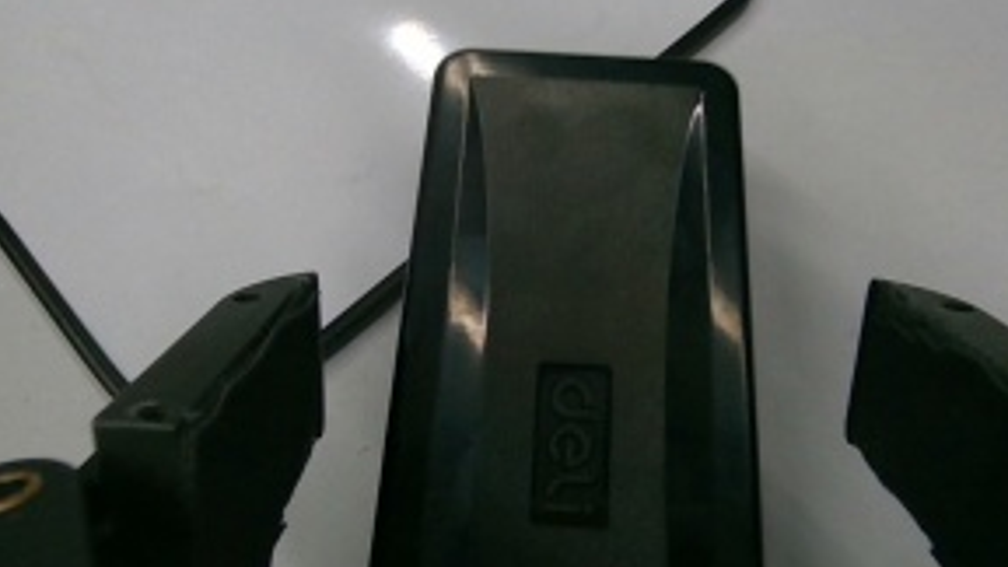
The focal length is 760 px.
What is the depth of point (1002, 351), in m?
0.07
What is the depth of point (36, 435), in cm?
13.1
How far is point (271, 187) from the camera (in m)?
0.15
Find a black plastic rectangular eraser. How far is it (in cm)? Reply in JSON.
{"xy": [565, 383], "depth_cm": 10.1}
